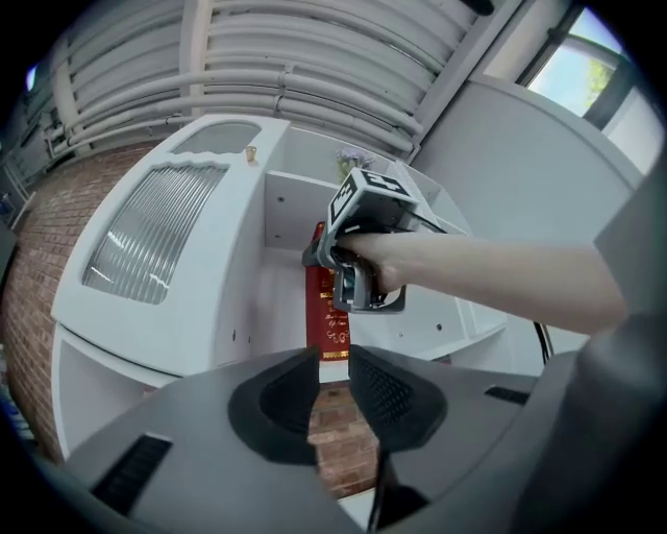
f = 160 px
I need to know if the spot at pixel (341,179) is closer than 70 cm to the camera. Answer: yep
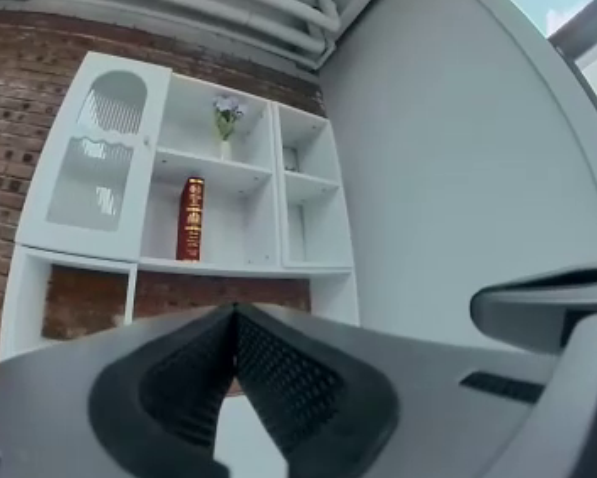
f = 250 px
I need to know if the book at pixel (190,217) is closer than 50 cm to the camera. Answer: nope
